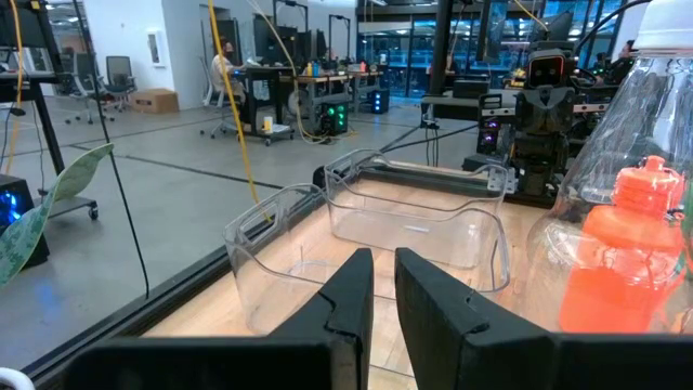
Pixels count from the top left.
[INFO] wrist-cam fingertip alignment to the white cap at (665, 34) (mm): right 126, up 71
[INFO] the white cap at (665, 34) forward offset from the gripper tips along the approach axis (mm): 69
